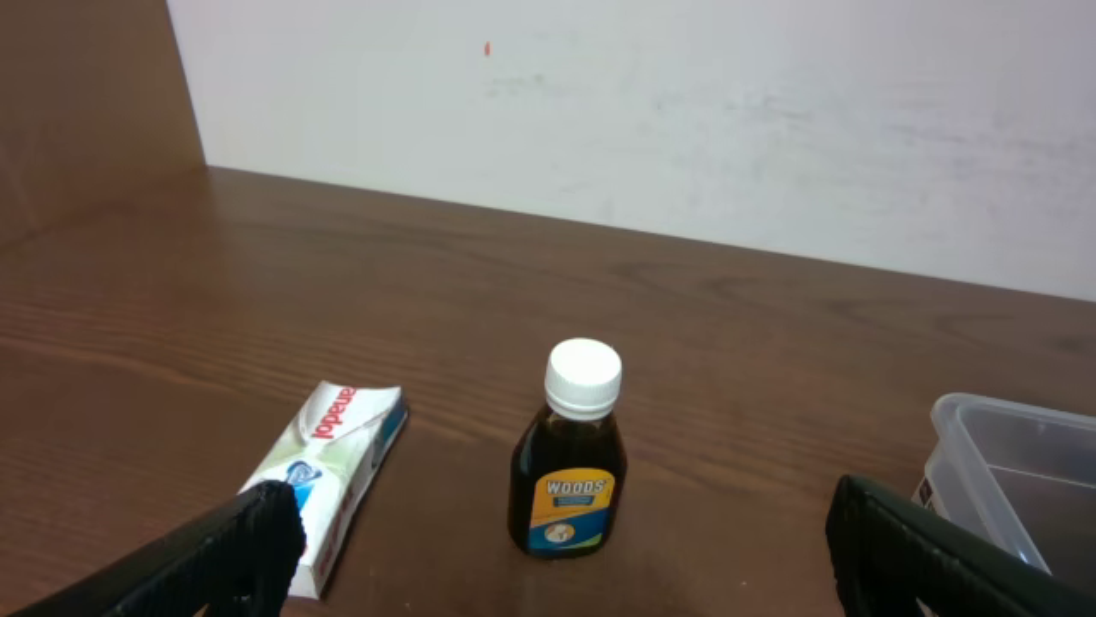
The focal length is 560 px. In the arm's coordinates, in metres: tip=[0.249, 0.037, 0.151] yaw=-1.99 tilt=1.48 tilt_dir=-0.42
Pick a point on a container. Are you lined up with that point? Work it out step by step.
Container: at (1011, 468)
Going straight down, the gripper lands: below the image
Gap right in the image ~ 0.219 m
Gap up in the image ~ 0.114 m
Image right, in the arm's axes = (cos(yaw), sin(yaw)) = (cos(-1.99), sin(-1.99)) = (-0.407, -0.913)
Image up, in the arm's axes = (-sin(yaw), cos(yaw)) = (0.913, -0.407)
Move = gap right * image right + gap up * image up = 0.219 * (-0.407, -0.913) + 0.114 * (0.913, -0.407) = (0.015, -0.246) m
Goal = tip + move = (0.249, 0.037) + (0.015, -0.246) = (0.264, -0.209) m
Distance to move = sqrt(0.015**2 + (-0.246)**2) = 0.246 m
Lined up (within 0.02 m)? 0.246 >= 0.02, so no
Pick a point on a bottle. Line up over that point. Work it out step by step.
Bottle: at (569, 463)
Going straight down, the gripper lands: below the image
Gap right in the image ~ 0.017 m
Gap up in the image ~ 0.101 m
Image right, in the arm's axes = (cos(yaw), sin(yaw)) = (cos(-1.99), sin(-1.99)) = (-0.407, -0.913)
Image up, in the arm's axes = (-sin(yaw), cos(yaw)) = (0.913, -0.407)
Move = gap right * image right + gap up * image up = 0.017 * (-0.407, -0.913) + 0.101 * (0.913, -0.407) = (0.085, -0.057) m
Goal = tip + move = (0.249, 0.037) + (0.085, -0.057) = (0.334, -0.020) m
Distance to move = sqrt(0.085**2 + (-0.057)**2) = 0.102 m
Lined up to begin with (within 0.02 m)? 0.102 >= 0.02, so no
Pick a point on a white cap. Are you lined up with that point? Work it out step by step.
White cap: at (584, 360)
Going straight down, the gripper lands: below the image
Gap right in the image ~ 0.018 m
Gap up in the image ~ 0.114 m
Image right, in the arm's axes = (cos(yaw), sin(yaw)) = (cos(-1.99), sin(-1.99)) = (-0.407, -0.913)
Image up, in the arm's axes = (-sin(yaw), cos(yaw)) = (0.913, -0.407)
Move = gap right * image right + gap up * image up = 0.018 * (-0.407, -0.913) + 0.114 * (0.913, -0.407) = (0.097, -0.063) m
Goal = tip + move = (0.249, 0.037) + (0.097, -0.063) = (0.346, -0.026) m
Distance to move = sqrt(0.097**2 + (-0.063)**2) = 0.116 m
Lined up (within 0.02 m)? 0.116 >= 0.02, so no
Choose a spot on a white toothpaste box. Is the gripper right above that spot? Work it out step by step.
White toothpaste box: at (329, 451)
Going straight down, the gripper lands: below the image
Gap right in the image ~ -0.096 m
Gap up in the image ~ 0.132 m
Image right, in the arm's axes = (cos(yaw), sin(yaw)) = (cos(-1.99), sin(-1.99)) = (-0.407, -0.913)
Image up, in the arm's axes = (-sin(yaw), cos(yaw)) = (0.913, -0.407)
Move = gap right * image right + gap up * image up = -0.096 * (-0.407, -0.913) + 0.132 * (0.913, -0.407) = (0.160, 0.034) m
Goal = tip + move = (0.249, 0.037) + (0.160, 0.034) = (0.409, 0.071) m
Distance to move = sqrt(0.160**2 + 0.034**2) = 0.164 m
Lined up (within 0.02 m)? 0.164 >= 0.02, so no
